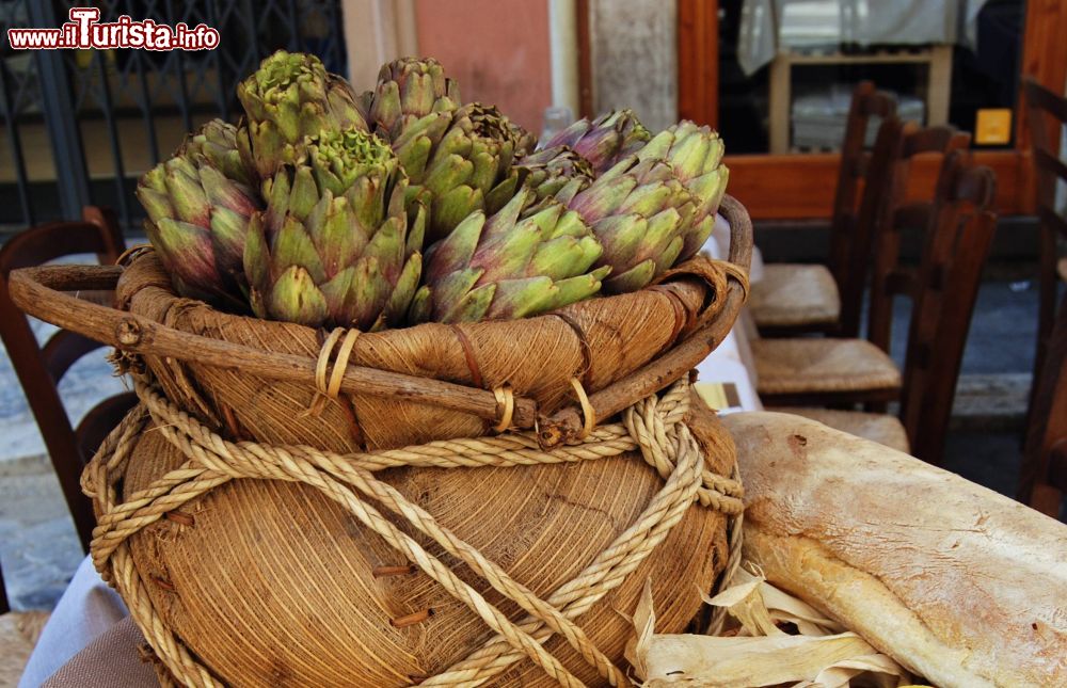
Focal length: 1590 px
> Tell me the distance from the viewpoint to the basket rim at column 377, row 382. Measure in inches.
38.8 inches.
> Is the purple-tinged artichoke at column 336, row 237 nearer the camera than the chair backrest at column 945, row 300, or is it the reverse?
The purple-tinged artichoke.
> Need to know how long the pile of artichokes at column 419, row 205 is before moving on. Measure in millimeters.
383 millimeters.
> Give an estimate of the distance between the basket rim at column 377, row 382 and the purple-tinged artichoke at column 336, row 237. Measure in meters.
0.097 meters.
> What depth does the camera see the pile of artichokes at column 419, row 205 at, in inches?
40.6 inches.
